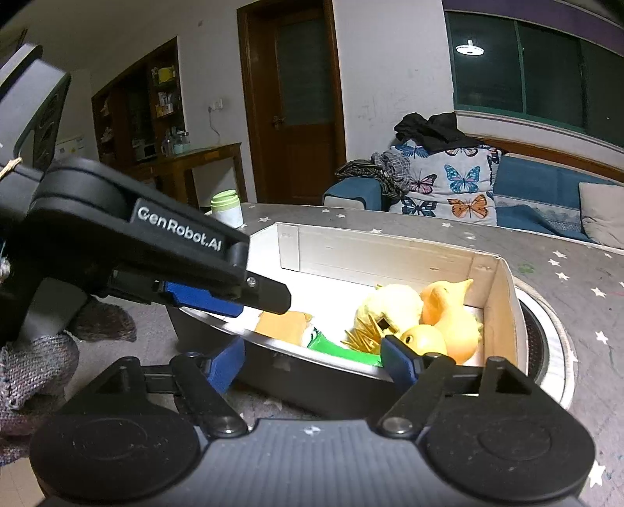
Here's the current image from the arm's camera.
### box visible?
Yes

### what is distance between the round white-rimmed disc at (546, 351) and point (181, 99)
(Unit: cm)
I'd say 319.2 centimetres.

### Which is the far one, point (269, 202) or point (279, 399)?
Point (269, 202) is further.

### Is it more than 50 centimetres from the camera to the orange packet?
No

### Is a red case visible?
No

